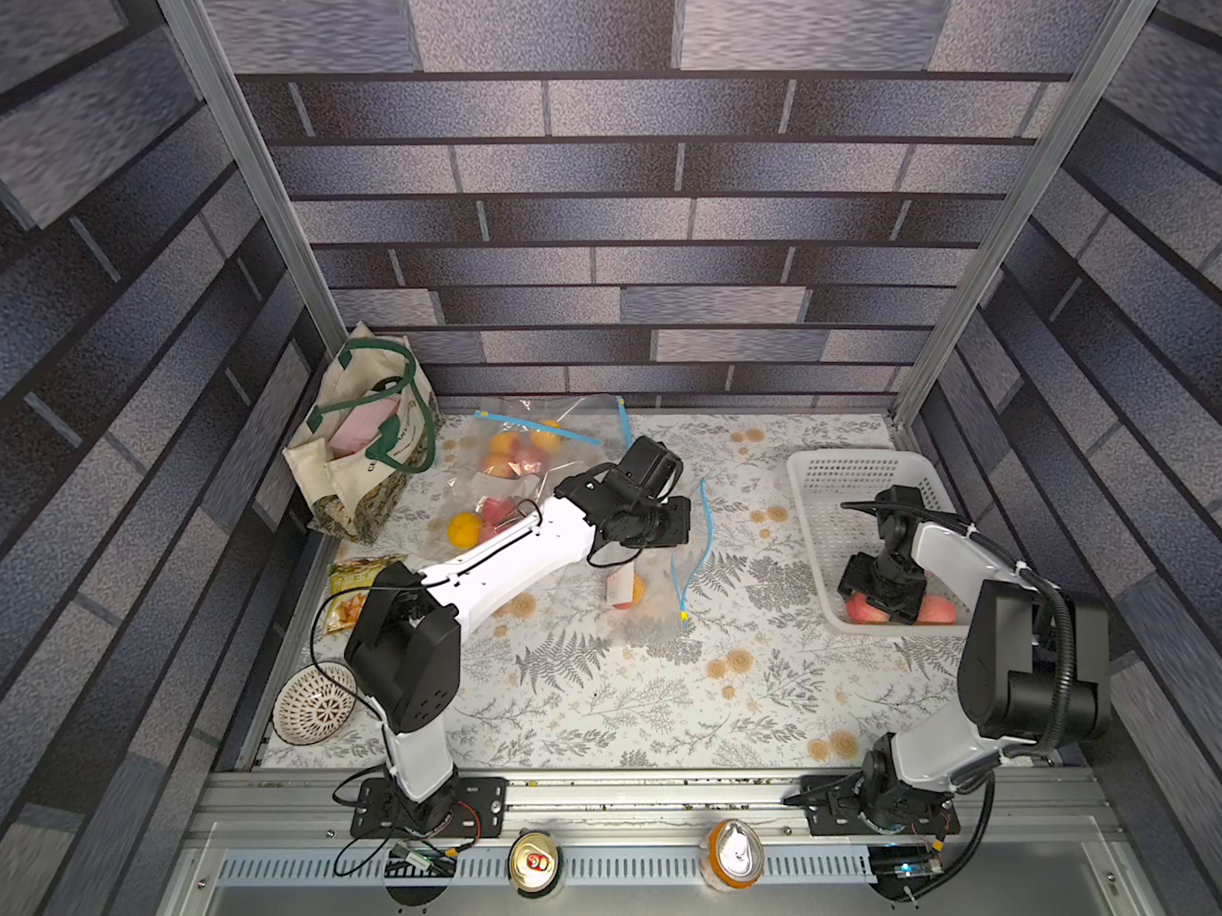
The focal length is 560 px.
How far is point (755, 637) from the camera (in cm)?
91.1
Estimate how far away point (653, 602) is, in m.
0.920
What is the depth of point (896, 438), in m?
1.226
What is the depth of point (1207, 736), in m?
0.632
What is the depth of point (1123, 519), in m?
0.732
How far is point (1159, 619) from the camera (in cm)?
68.3
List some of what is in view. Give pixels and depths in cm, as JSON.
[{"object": "yellow peach green leaf", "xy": [545, 439], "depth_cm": 110.1}]
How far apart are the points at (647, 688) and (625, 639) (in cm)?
8.2
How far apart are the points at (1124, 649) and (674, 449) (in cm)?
75.1
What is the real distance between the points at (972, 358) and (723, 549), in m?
0.592
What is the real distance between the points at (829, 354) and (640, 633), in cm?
70.3
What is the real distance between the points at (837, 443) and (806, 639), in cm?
46.2
